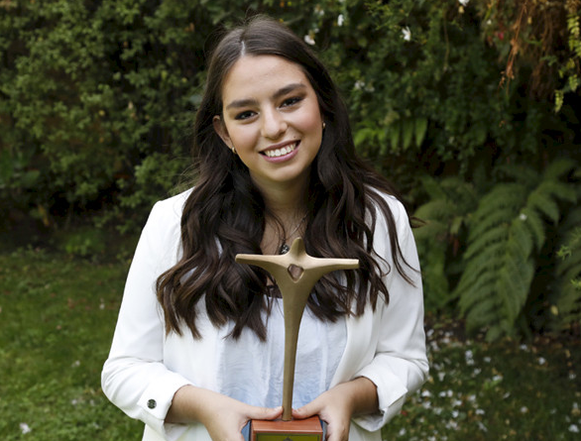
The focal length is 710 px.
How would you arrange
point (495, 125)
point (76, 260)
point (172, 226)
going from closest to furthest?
point (172, 226), point (495, 125), point (76, 260)

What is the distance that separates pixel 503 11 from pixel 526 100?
66.8 inches

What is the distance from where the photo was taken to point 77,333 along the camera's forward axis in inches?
202

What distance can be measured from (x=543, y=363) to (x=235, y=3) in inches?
128

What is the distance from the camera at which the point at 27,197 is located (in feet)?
23.4

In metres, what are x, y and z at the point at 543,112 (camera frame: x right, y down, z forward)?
(1.60, -0.68, 4.50)

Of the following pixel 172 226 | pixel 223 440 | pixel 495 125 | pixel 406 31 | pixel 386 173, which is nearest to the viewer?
pixel 223 440

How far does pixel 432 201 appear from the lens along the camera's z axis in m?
4.94

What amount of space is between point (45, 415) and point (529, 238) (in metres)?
3.08

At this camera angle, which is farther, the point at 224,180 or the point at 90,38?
the point at 90,38

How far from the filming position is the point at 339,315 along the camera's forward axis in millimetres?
1717

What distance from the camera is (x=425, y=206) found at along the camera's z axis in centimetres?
488

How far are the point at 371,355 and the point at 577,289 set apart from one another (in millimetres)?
2838

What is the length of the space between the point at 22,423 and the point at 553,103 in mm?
3685

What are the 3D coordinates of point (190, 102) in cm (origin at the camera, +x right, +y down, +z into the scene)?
(-85, -101, 602)

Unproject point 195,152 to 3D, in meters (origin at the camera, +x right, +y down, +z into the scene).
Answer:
(-0.27, -0.19, 1.99)

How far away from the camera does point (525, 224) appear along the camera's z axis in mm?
4453

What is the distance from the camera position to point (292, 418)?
1.48 metres

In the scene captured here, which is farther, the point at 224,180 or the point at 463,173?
the point at 463,173

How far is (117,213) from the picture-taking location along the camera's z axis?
6742 millimetres

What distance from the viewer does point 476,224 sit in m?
4.73

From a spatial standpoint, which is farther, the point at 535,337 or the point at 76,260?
the point at 76,260

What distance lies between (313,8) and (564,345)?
278cm
